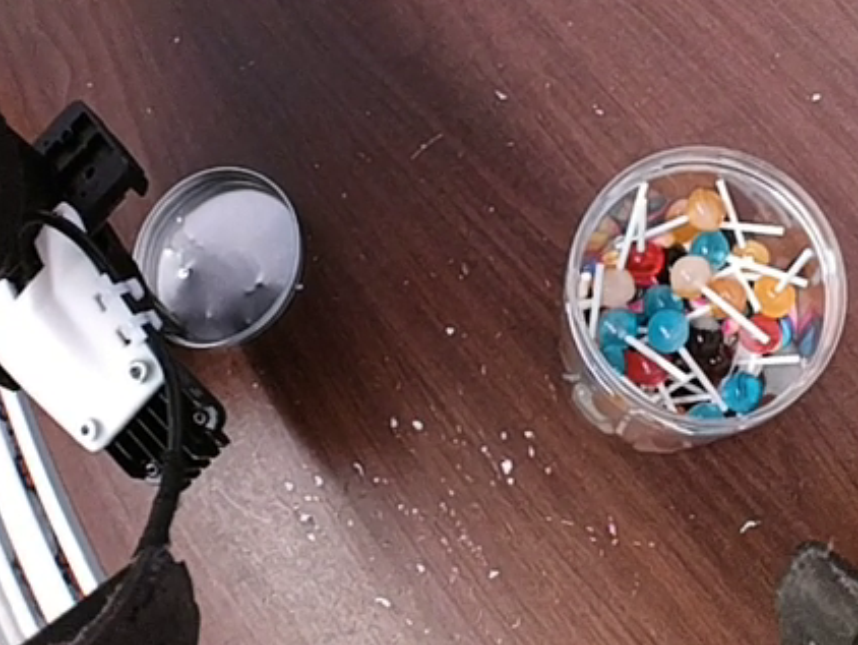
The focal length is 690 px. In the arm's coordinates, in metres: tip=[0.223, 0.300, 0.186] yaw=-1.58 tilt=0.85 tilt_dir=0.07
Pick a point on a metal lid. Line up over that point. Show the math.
Metal lid: pixel (220, 243)
Where the gripper would land: (523, 551)
Offset right in the picture ≈ -0.139 m
Offset up in the picture ≈ 0.137 m
Picture right, in the arm's axes = (cos(yaw), sin(yaw)) = (cos(-1.58), sin(-1.58)) = (-0.009, -1.000)
Picture up, in the arm's axes = (-sin(yaw), cos(yaw)) = (1.000, -0.009)
Move = offset right × picture right + offset up × picture up = -0.139 × (-0.009, -1.000) + 0.137 × (1.000, -0.009) = (0.138, 0.138) m
Target = tip + move = (0.223, 0.300) + (0.138, 0.138) = (0.361, 0.438) m
Distance to move = √(0.138² + 0.138²) = 0.195 m
Lined up before moving (within 0.02 m)? 0.195 ≥ 0.02, so no
